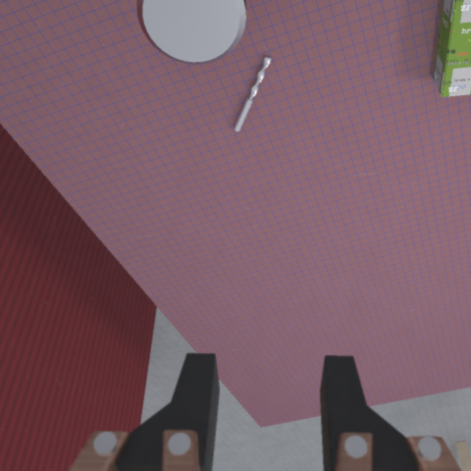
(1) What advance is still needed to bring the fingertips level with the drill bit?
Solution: 14.8 inches.
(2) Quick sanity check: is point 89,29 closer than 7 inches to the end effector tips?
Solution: No.
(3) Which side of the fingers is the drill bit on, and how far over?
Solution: Left: 1.0 inches.
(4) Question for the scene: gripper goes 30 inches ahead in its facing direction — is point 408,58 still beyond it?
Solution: No.
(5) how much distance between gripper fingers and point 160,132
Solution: 17.3 inches.
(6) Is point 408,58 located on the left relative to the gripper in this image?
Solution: No.
